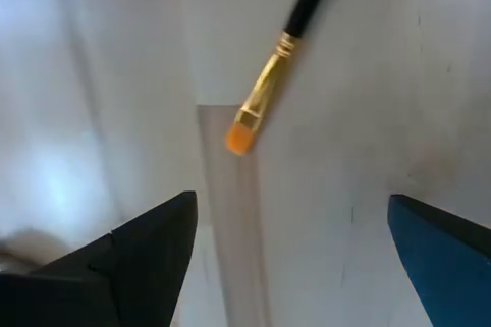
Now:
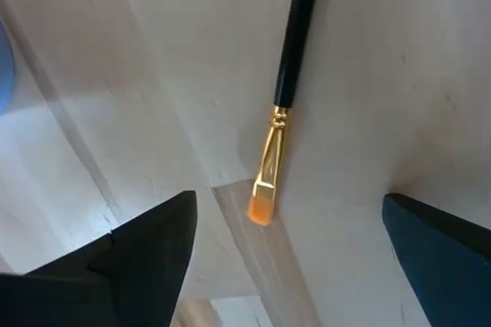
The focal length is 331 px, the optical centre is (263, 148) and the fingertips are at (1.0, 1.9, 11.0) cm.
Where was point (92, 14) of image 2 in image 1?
out of view
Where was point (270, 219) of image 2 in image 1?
[246, 150]
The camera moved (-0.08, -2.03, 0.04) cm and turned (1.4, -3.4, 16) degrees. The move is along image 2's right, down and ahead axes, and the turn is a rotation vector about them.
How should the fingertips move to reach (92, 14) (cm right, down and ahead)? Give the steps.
Match in image 1: out of view, so can't triangulate
Depth: about 9.9 cm
Right of the camera = (x - centre x) * depth / focal length = (92 - 263) * 9.9 / 331 = -5.1 cm
Down from the camera = (y - centre y) * depth / focal length = (14 - 148) * 9.9 / 331 = -4.0 cm
Offset = (right, down, depth) - fingertips = (-5.1, -4.0, 9.9) - (1.0, 1.9, 11.0) = (-6.1, -5.9, -1.1) cm
Between the fingers? no
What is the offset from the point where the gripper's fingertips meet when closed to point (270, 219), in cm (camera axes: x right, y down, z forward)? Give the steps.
Match in image 1: (246, 150)
Lens distortion: small
With the camera's turn undone = (246, 150) rotated by (-1.4, 3.4, -16) degrees = (268, 160)
Shift in y = 160 - 219 = -59 px
Pixels from centre = 160 - 148 = 12 px
Depth = (focal length * move down - pixels from centre * move ahead) / shift = (331 * (-2.03) - 12 * 0.04) / (-59) = (-671.93 - 0.48) / (-59) = -672.41 / (-59) = 11.4 cm
Right of the camera = (x - centre x) * depth / focal length = (270 - 263) * 11.4 / 331 = 0.2 cm
Down from the camera = (y - centre y) * depth / focal length = (219 - 148) * 11.4 / 331 = 2.4 cm
Offset = (right, down, depth) - fingertips = (0.2, 2.4, 11.4) - (1.0, 1.9, 11.0) = (-0.8, 0.5, 0.4) cm
Between the fingers? yes
